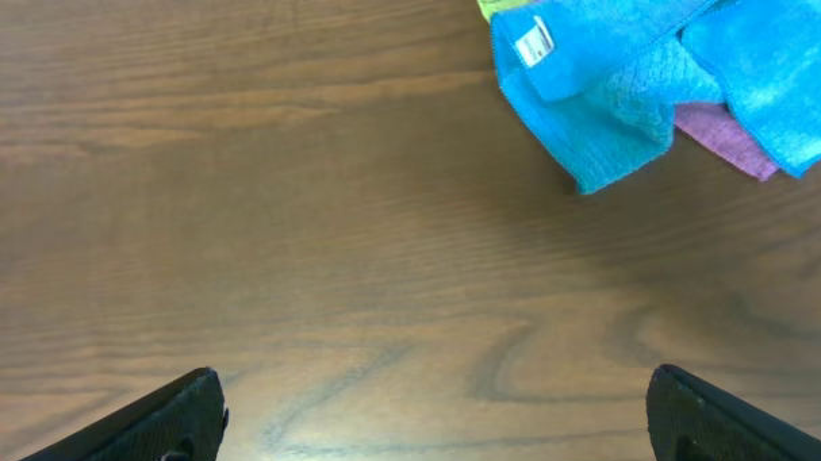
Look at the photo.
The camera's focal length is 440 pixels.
Suppose you drive the end effector forward by 9.9 centimetres. Would you still come up short of the cloth at 708,122? Return a boolean.
Answer:
True
By how much, and which way, is the cloth at 708,122 off to the side of the gripper?
Answer:
About 19.4 centimetres to the right, I think.
